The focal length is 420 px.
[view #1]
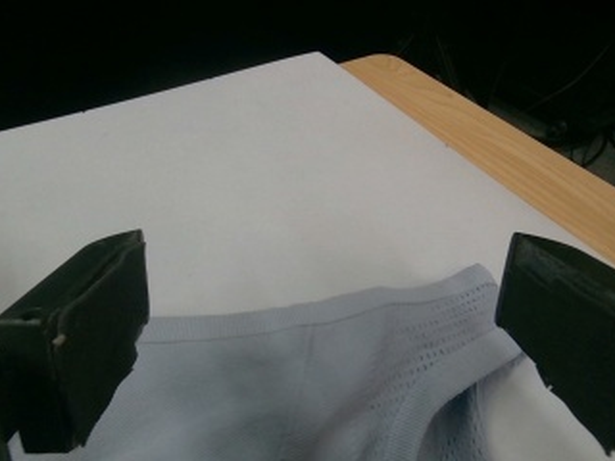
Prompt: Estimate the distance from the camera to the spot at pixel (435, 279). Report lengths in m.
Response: 0.246

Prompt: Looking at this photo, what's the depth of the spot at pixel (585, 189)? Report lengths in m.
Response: 0.338

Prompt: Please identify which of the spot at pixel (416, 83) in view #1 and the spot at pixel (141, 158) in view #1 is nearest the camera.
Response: spot at pixel (141, 158) in view #1

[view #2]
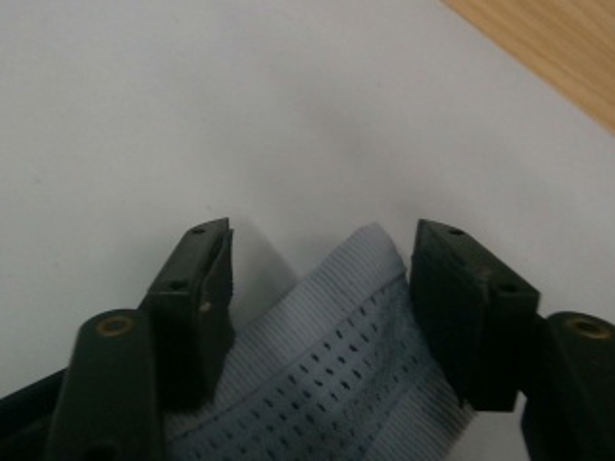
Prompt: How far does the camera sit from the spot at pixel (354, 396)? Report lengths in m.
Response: 0.084

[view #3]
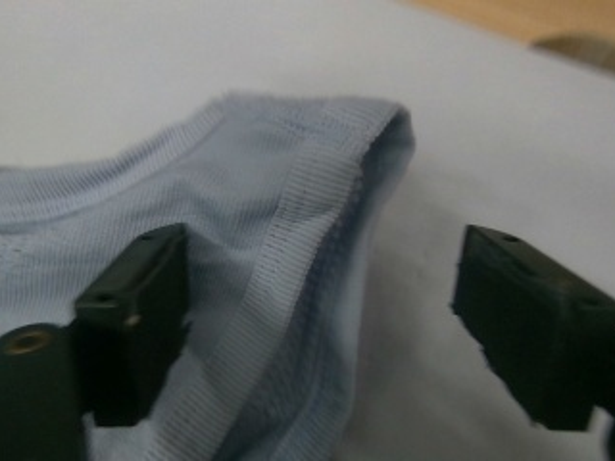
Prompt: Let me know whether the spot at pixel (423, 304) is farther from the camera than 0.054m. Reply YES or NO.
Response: YES

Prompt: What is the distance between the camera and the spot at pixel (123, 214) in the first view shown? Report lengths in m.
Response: 0.275

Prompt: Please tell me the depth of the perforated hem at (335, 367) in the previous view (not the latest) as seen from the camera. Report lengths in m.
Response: 0.085

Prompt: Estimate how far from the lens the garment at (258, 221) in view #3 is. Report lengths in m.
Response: 0.116

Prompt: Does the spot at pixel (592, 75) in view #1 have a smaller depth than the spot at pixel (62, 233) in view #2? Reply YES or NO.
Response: NO

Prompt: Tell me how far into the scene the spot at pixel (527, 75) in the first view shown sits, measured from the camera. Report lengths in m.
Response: 1.300

